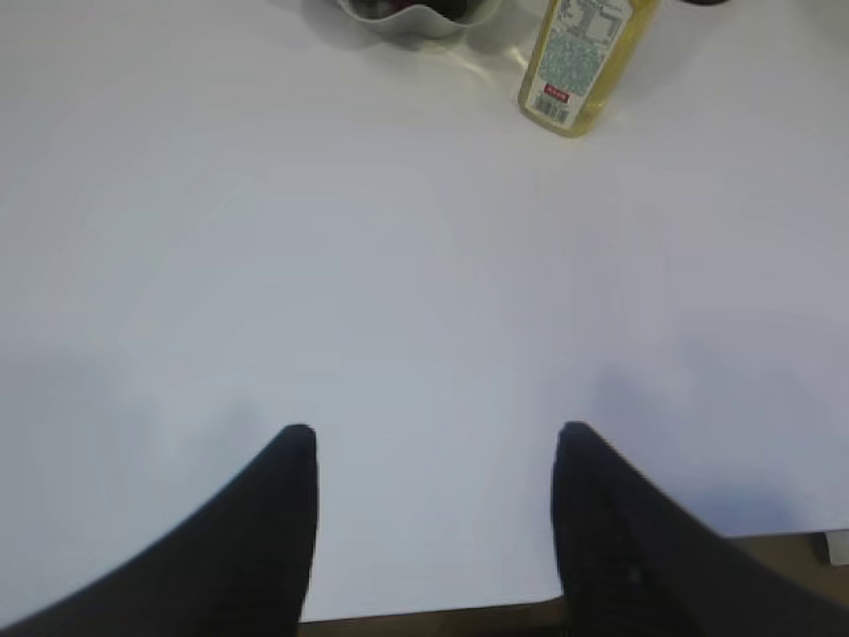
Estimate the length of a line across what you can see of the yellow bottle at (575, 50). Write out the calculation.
Real size ~ 5.6 cm
Endpoints: (540, 33), (622, 73)
Apparent size = sqrt((622 - 540)**2 + (73 - 33)**2) = 91 px
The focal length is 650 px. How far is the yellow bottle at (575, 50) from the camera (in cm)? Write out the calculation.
Distance = focal length * real size / apparent size = 650 * 5.6 / 91 = 40.0 cm
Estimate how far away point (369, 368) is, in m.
0.380
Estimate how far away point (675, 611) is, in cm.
6.7
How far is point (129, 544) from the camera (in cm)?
33.0
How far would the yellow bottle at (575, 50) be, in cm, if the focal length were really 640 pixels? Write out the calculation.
Distance = focal length * real size / apparent size = 640 * 5.6 / 91 = 39.4 cm
